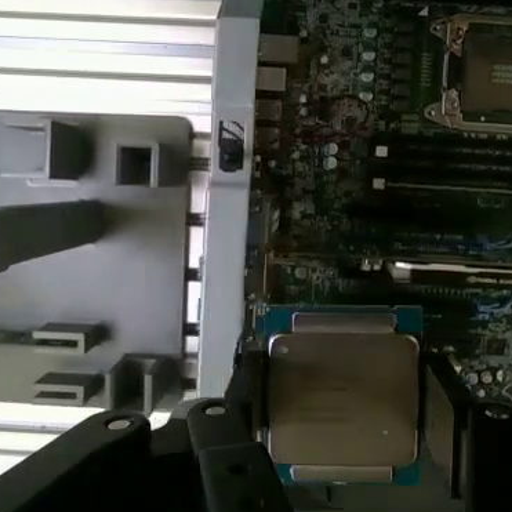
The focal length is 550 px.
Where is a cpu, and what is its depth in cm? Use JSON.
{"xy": [340, 399], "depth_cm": 15.5}
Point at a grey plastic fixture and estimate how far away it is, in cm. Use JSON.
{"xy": [24, 239], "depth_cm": 27.5}
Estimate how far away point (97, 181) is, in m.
0.382
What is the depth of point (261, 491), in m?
0.084
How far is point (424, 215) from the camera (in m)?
0.362
